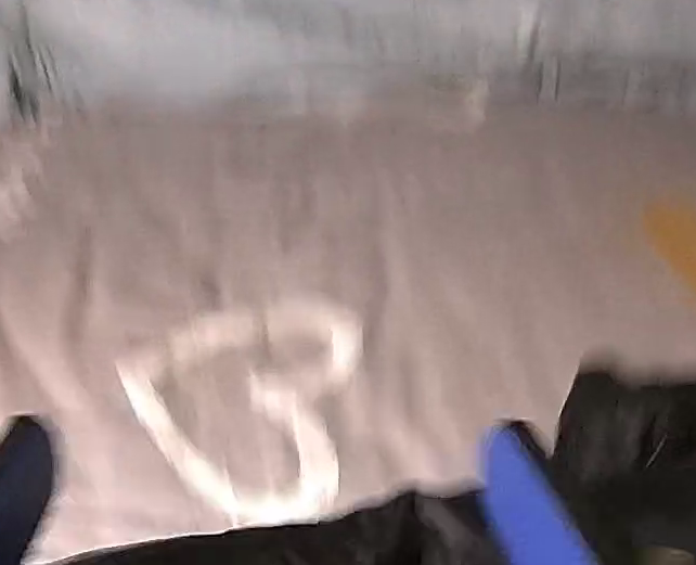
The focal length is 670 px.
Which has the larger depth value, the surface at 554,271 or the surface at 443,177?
The surface at 443,177 is farther.
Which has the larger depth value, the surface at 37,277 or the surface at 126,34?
The surface at 126,34 is farther.
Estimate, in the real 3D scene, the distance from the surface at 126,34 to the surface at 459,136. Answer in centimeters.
That's roughly 26.8 cm.
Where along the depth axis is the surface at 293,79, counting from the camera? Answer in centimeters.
Its depth is about 50.3 cm.
